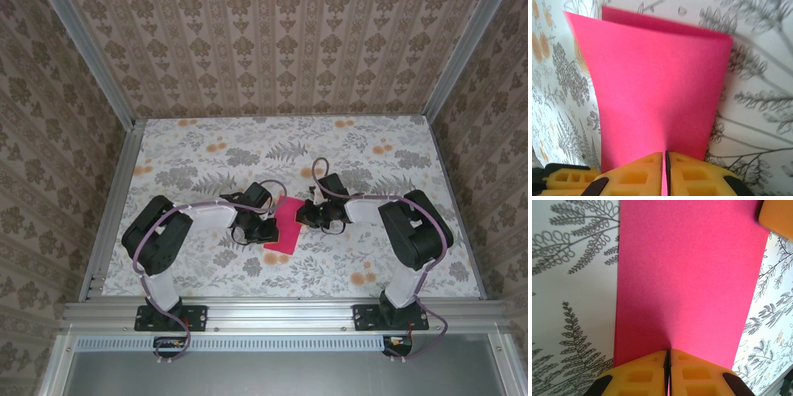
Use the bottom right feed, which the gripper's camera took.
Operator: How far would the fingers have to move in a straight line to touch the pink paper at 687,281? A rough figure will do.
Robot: About 5 centimetres.
